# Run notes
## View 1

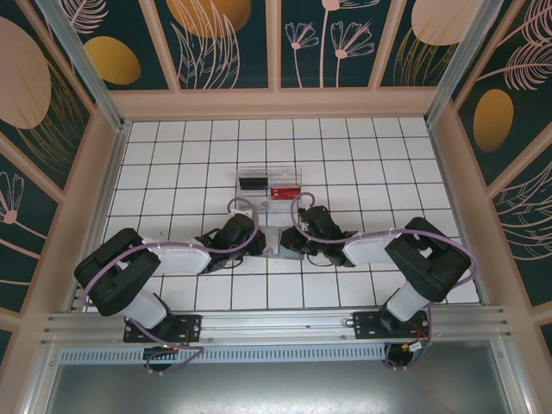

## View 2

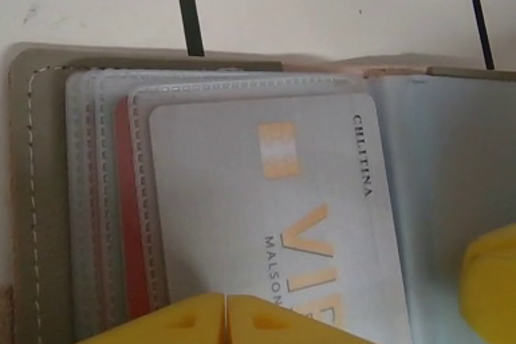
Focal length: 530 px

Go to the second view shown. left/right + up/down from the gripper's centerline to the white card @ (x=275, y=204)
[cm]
1.0 to the right; 1.1 up
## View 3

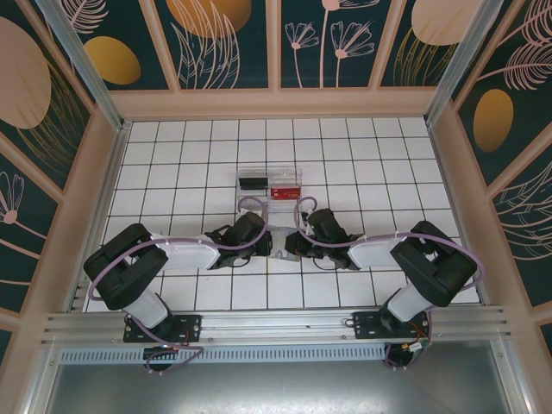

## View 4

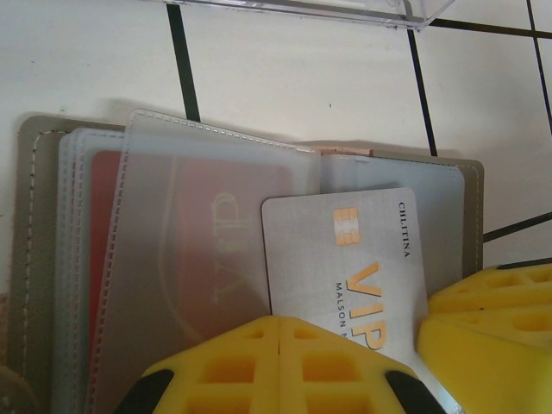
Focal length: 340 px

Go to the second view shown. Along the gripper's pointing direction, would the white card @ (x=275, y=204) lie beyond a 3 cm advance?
no
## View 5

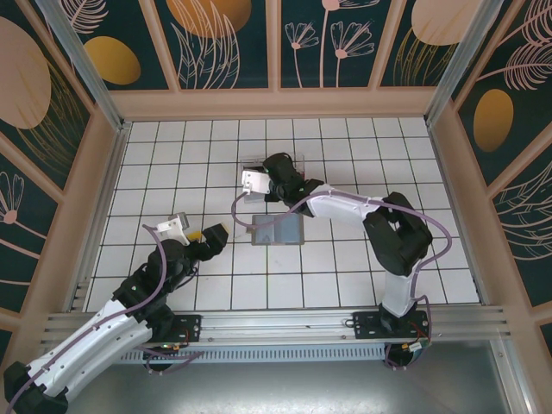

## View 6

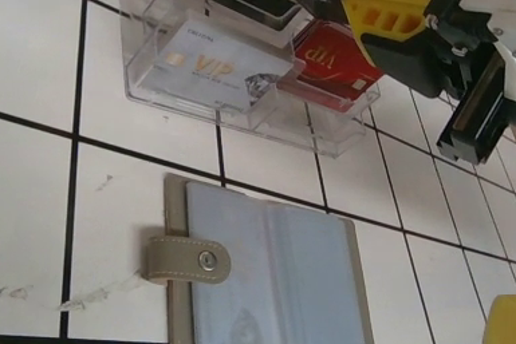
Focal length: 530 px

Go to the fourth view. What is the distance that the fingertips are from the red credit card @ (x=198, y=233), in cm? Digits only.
3.5
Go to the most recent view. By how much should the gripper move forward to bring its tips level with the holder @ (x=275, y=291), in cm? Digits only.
16.0
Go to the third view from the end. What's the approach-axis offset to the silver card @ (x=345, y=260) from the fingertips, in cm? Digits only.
1.8
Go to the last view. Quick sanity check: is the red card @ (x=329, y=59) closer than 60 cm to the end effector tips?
yes
